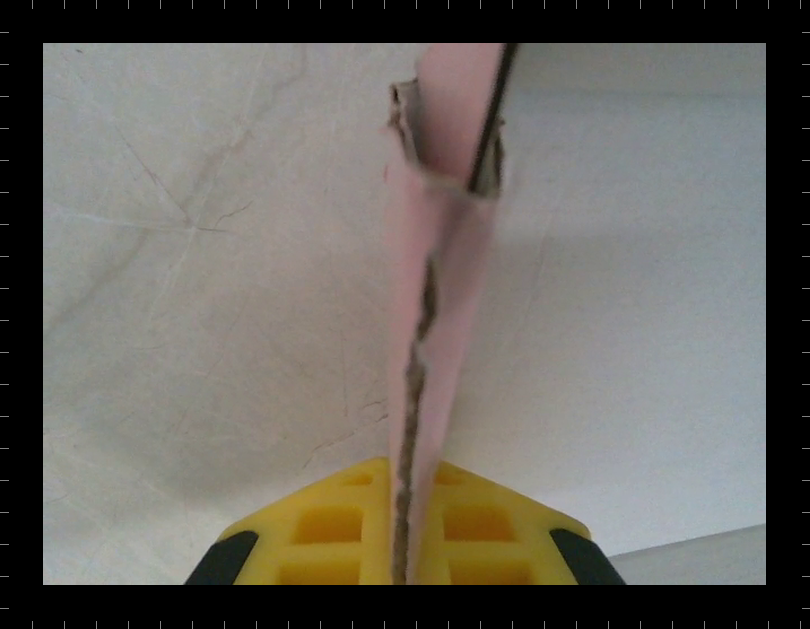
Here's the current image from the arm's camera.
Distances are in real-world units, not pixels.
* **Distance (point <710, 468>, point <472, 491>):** 0.122 metres
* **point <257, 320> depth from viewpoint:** 0.112 metres
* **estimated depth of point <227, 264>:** 0.110 metres
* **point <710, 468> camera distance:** 0.149 metres
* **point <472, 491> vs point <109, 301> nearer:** Point <472, 491>
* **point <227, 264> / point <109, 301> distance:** 0.028 metres
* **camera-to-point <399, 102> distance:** 0.121 metres
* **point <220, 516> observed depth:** 0.110 metres
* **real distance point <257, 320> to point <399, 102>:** 0.070 metres
